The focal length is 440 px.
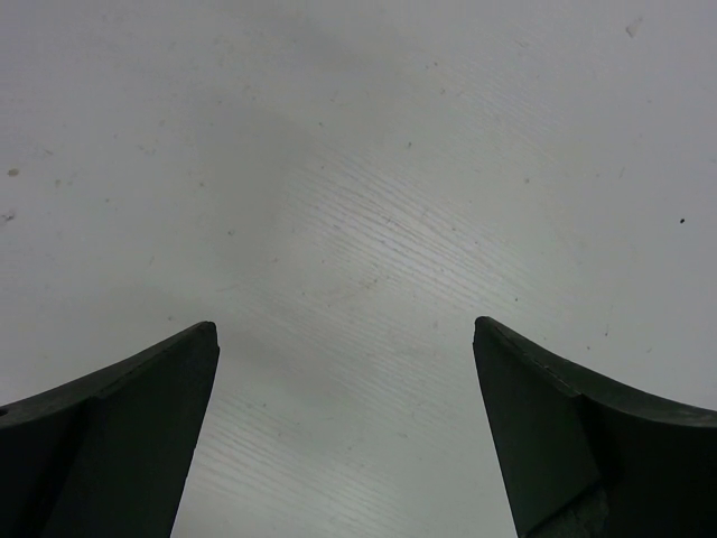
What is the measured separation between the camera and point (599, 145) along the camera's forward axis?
0.318 meters

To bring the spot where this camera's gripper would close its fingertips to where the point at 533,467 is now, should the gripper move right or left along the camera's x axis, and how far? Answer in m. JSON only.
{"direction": "right", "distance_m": 0.044}

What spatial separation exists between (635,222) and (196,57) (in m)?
0.323

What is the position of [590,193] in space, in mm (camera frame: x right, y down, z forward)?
(165, -57, 316)

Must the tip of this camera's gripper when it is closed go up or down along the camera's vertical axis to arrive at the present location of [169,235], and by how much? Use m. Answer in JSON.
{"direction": "up", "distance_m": 0.041}

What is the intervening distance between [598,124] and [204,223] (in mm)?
283

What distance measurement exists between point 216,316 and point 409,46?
21.7 cm

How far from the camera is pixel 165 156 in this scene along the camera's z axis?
270 mm

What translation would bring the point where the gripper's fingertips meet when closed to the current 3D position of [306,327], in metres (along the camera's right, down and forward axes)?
(-0.029, 0.016, 0.133)

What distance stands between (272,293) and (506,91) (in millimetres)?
211

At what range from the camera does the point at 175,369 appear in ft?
0.377

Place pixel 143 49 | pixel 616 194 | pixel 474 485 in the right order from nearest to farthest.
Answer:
pixel 143 49
pixel 474 485
pixel 616 194

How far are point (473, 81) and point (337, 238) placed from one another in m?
0.144

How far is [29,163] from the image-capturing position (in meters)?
0.257

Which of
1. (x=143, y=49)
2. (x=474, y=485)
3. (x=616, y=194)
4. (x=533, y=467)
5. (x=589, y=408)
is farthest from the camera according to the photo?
(x=616, y=194)

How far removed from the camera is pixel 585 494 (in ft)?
0.247

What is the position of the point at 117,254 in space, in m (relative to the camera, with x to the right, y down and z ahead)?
(-0.147, -0.010, 0.265)

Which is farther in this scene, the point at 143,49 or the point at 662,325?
the point at 662,325

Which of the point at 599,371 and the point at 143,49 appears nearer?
the point at 143,49

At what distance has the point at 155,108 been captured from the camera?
26.9 centimetres

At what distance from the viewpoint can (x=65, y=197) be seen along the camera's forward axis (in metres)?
0.260

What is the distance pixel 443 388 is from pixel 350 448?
73mm

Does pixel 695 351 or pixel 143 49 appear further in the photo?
pixel 695 351

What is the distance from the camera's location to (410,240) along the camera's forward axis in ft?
0.964

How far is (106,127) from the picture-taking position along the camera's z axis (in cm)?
26.4

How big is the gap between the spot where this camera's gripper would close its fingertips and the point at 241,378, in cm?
15.1

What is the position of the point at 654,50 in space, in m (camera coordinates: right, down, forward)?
(0.219, -0.165, 0.326)
